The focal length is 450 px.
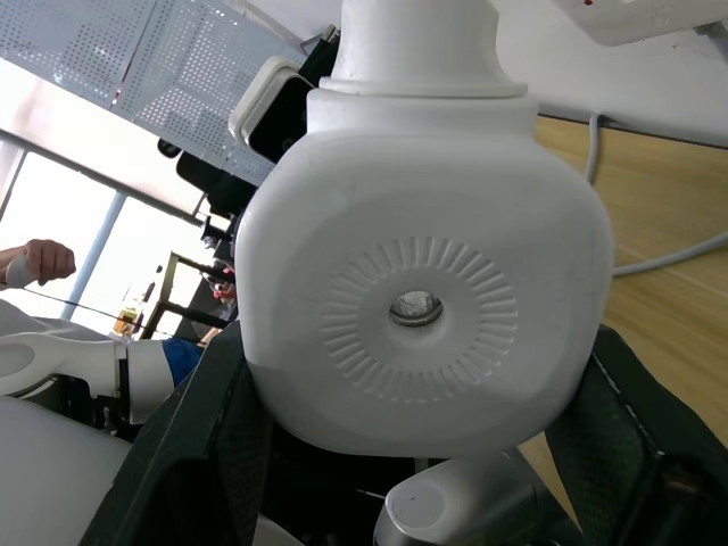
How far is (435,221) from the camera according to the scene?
63mm

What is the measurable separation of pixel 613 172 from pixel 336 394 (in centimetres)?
43.7

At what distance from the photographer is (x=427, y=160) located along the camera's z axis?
61 millimetres

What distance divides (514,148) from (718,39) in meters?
0.244

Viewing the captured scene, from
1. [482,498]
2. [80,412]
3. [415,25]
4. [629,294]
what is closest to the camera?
[415,25]

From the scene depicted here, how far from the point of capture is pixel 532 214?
0.204ft

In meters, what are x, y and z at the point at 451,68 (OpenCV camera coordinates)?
(0.013, -0.029, 0.064)

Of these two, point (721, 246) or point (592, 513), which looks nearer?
point (592, 513)

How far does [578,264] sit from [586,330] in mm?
11

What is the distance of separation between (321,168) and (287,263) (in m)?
0.014

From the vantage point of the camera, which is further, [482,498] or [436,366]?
[482,498]

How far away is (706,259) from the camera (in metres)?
0.318

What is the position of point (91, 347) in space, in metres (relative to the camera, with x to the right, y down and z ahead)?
(-0.204, 0.058, 0.329)

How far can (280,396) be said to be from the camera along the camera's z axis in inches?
2.89

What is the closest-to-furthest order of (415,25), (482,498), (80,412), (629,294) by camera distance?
(415,25), (80,412), (629,294), (482,498)

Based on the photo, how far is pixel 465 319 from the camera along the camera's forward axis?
7.0 cm

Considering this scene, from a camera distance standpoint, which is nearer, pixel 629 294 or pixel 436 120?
pixel 436 120

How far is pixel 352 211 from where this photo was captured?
0.204 feet

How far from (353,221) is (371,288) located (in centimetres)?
1.1

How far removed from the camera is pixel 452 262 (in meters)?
0.066

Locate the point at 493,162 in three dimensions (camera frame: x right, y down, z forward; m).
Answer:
(0.018, -0.015, 0.061)

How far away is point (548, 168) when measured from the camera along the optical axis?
6.2 cm

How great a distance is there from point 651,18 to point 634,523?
0.238 meters
